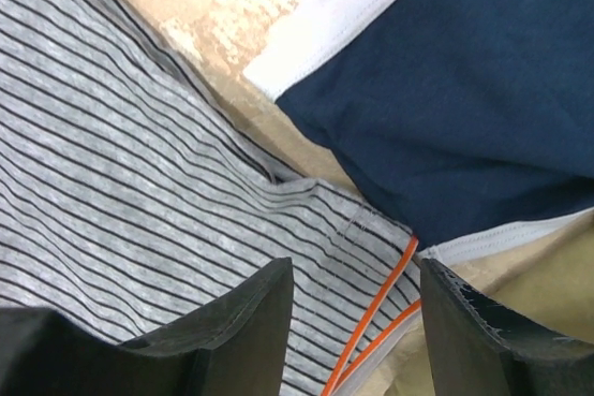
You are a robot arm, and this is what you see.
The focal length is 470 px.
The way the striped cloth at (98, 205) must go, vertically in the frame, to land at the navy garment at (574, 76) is up.
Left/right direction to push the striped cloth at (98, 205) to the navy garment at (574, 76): right.
